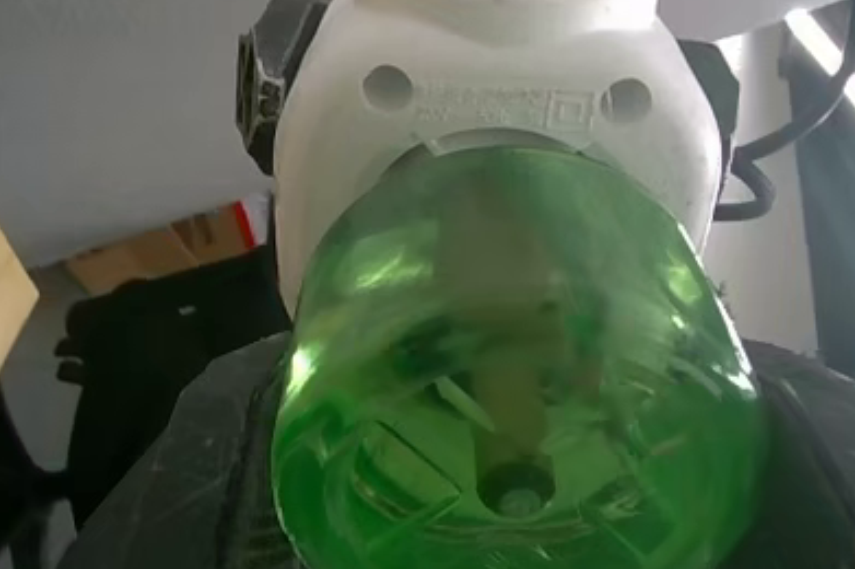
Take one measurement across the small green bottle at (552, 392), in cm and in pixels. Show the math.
True size ≈ 3.8 cm
Opposite edges: (285, 392), (755, 392)
Apparent size = 755 - 285 = 470 px
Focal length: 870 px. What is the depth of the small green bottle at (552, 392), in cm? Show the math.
Depth = focal length · true size / apparent size = 870 · 3.8 / 470 = 7.0 cm
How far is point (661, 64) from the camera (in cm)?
9.7
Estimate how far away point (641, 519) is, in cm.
7.5
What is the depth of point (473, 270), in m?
0.07
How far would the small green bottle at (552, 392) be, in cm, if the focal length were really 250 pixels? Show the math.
Depth = focal length · true size / apparent size = 250 · 3.8 / 470 = 2.0 cm
